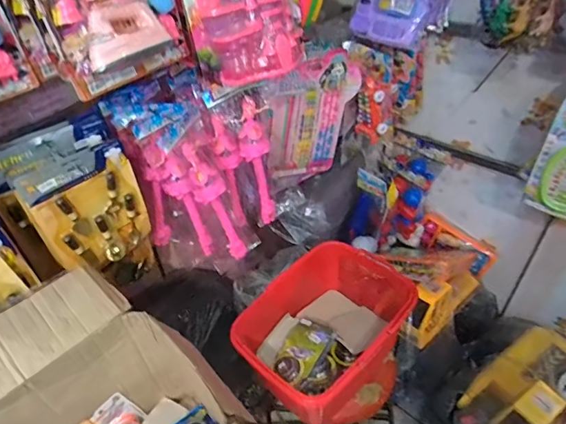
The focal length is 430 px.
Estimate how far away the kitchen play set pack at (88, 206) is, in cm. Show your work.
Endpoints: (18, 203), (145, 204)
Physical size ≈ 27.3 cm
Size in the image = sqrt((145 - 18)^2 + (204 - 203)^2) = 127 px
Depth = focal length * physical size / size in the image = 430 * 27.3 / 127 = 92.4 cm
